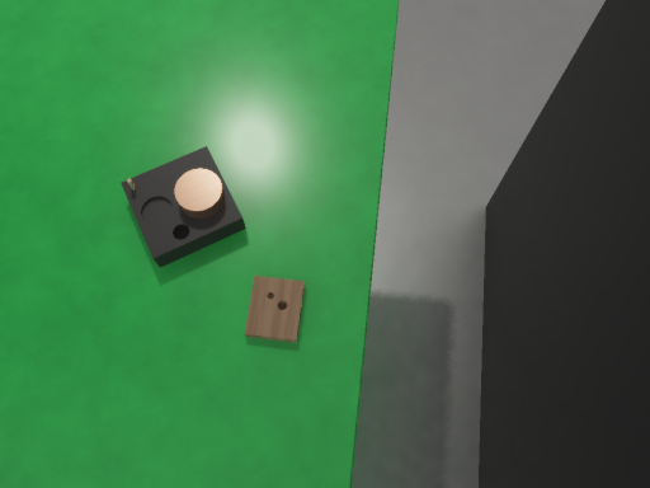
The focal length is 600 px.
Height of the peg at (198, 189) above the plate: 2.0 centimetres
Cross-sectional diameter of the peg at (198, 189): 5.3 centimetres
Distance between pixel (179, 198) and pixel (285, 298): 16.2 centimetres
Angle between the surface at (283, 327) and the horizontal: 0°
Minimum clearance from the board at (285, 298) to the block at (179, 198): 6.2 centimetres
